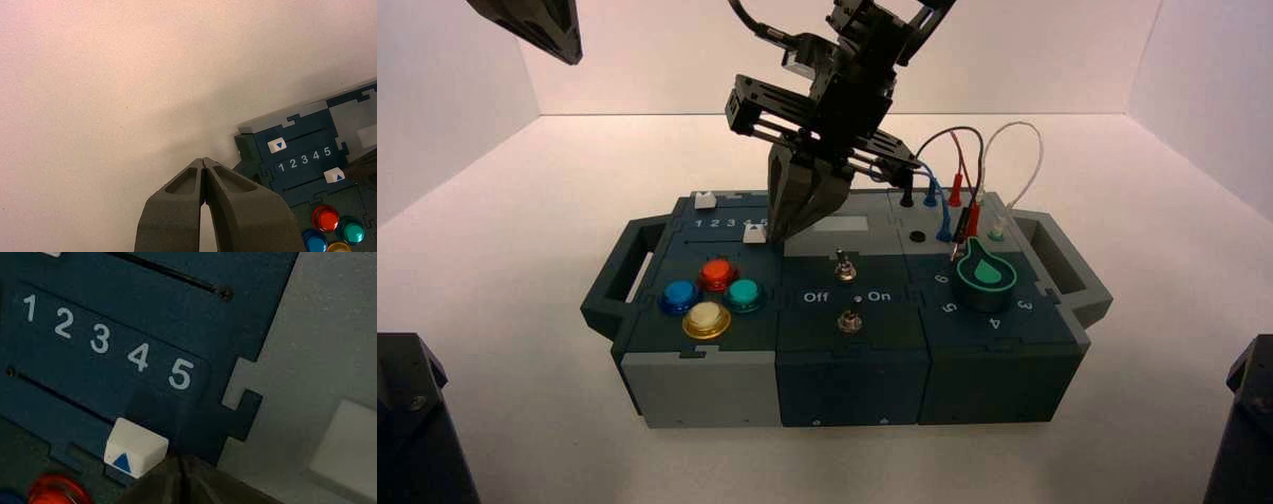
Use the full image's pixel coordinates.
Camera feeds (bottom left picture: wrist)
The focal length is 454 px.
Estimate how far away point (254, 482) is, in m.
0.138
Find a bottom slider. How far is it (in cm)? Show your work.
Pixel: (137, 448)
Edge pixels: (123, 473), (145, 427)
Span in pixels = √((145 - 123)² + (473 - 427)²) = 51 px
Real span ≈ 1.6 cm
Depth = focal length · real span / span in pixels = 454 · 1.6 / 51 = 14.2 cm
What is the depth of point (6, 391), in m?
0.175
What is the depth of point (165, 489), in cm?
10.1
